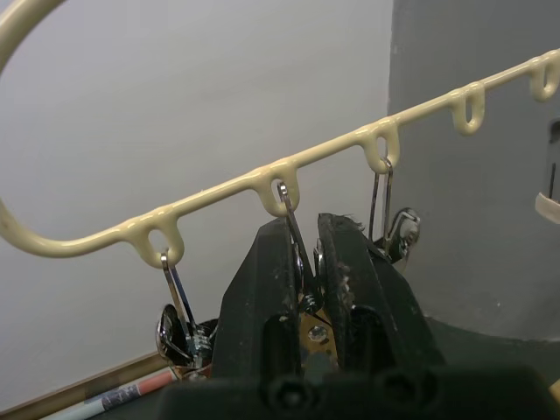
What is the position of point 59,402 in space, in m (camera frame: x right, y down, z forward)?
(-0.585, 0.512, 0.888)

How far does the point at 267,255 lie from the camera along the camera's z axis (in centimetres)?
8.1

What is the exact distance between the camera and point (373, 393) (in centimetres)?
5.0

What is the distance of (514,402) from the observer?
0.046m

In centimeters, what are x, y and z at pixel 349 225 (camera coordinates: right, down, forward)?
(1.7, 0.5, 9.1)

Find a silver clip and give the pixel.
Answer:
[297, 254]

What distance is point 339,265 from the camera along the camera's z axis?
0.244ft

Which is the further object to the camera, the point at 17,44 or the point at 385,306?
the point at 17,44

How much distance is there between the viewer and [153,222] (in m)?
0.107

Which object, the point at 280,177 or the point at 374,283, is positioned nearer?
the point at 374,283

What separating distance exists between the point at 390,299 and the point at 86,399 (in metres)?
1.129

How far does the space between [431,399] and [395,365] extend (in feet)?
0.043

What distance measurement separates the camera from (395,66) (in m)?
0.878

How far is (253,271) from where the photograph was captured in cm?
7.6

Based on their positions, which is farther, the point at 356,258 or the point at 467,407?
the point at 356,258

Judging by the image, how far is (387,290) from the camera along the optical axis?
6.9cm
